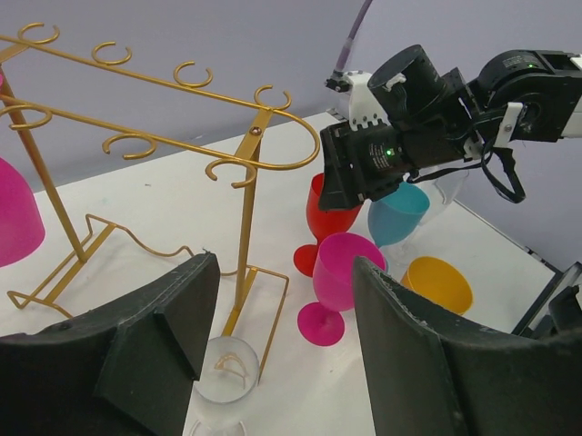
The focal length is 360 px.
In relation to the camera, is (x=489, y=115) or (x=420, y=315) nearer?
(x=420, y=315)

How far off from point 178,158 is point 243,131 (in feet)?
0.716

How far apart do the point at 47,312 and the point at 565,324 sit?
0.718 m

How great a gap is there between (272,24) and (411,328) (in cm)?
82.5

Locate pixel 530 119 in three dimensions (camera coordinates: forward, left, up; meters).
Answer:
(0.290, -0.194, 0.084)

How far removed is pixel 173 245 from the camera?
602 millimetres

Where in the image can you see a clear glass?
(223,372)

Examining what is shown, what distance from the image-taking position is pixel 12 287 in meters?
0.499

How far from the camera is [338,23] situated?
88.4cm

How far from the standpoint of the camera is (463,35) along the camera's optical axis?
2.516 ft

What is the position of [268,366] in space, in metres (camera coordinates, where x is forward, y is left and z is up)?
(0.490, 0.036, -0.201)

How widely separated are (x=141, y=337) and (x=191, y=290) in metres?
0.035

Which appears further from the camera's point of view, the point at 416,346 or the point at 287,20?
the point at 287,20

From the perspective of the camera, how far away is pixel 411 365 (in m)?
0.069

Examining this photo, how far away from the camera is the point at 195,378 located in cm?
11.8

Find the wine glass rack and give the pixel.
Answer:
[247,209]

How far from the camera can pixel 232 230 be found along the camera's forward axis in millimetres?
650

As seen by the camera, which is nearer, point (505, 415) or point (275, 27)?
point (505, 415)

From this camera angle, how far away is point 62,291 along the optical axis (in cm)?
50.9
